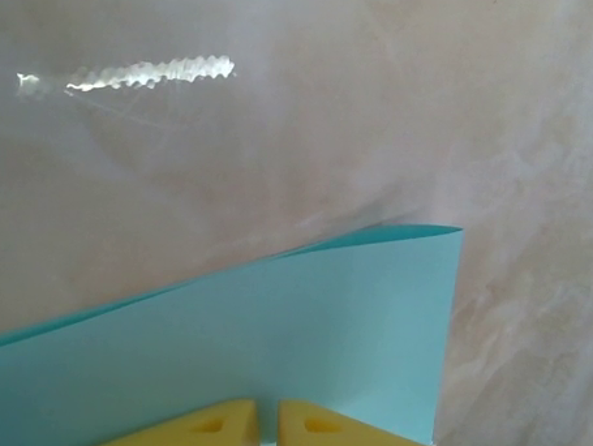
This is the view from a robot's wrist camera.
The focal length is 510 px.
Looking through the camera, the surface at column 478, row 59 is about 0.10 m away.
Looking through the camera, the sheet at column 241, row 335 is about 0.08 m away.
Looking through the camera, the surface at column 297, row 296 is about 0.09 m away.
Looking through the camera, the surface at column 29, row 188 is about 0.06 m away.
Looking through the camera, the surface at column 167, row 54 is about 0.06 m away.
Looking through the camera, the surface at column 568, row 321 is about 0.17 m away.
